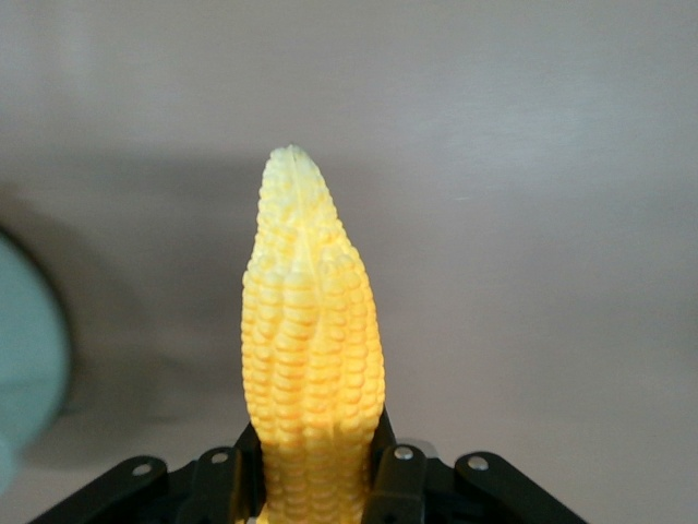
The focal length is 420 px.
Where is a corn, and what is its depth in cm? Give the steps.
Position in the image: (313, 377)
Edge pixels: (242, 338), (377, 332)
Span in the image = sqrt((377 - 242)^2 + (338 - 332)^2) = 135 px
True span ≈ 3.8 cm
Distance from the camera = focal length * true span / span in the image = 420 * 3.8 / 135 = 11.8 cm
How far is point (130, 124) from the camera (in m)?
0.318
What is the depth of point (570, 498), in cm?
38.6
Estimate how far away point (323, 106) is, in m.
0.308
